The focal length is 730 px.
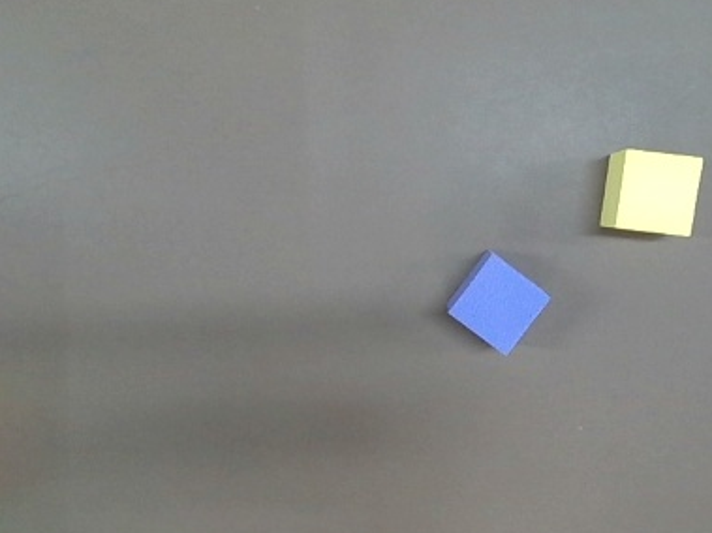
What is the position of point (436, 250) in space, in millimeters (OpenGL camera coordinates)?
(72, 14, -638)

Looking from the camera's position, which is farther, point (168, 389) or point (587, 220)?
point (168, 389)

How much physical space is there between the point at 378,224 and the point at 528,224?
0.429ft

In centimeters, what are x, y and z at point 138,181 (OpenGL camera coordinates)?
(-19.0, 7.4, -66.6)

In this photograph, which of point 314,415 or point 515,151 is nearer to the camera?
point 515,151

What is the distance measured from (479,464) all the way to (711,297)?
0.25 metres

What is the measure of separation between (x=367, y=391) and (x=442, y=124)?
24.5 centimetres

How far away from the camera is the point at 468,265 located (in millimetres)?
636

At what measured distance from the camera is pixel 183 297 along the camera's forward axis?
67.1 cm

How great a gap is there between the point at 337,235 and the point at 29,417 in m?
0.34

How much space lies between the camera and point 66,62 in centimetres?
66.4

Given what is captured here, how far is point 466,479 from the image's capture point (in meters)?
0.65

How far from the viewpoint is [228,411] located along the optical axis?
0.68 m

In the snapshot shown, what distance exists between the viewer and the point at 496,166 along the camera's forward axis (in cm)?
62.5

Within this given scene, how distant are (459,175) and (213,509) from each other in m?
0.39

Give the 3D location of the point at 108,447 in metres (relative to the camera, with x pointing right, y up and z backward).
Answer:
(-0.232, -0.171, -0.694)

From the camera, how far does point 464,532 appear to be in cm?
65.8

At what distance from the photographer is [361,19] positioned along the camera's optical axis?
628mm

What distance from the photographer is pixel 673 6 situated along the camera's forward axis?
1.953 feet

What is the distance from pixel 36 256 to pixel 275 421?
262mm
